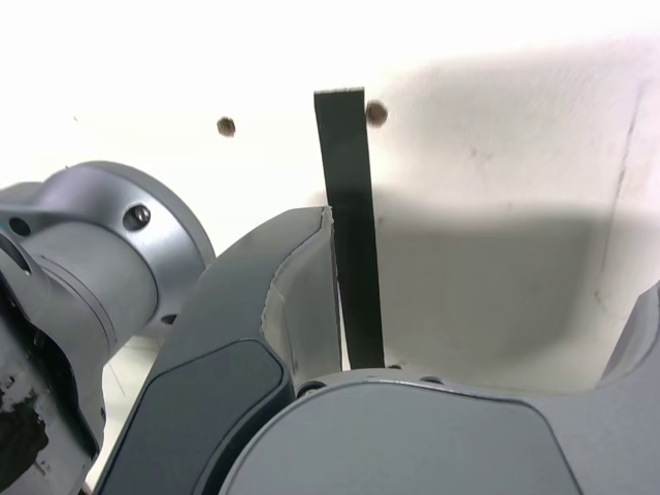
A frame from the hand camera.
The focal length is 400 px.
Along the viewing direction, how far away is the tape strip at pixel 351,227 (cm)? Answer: From the viewpoint of this photo, the tape strip at pixel 351,227 is 18.1 centimetres away.
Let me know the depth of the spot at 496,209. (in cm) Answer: The spot at 496,209 is at a depth of 16.2 centimetres.
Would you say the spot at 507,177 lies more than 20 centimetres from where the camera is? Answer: No.
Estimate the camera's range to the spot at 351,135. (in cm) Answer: The distance from the camera to the spot at 351,135 is 16.1 centimetres.
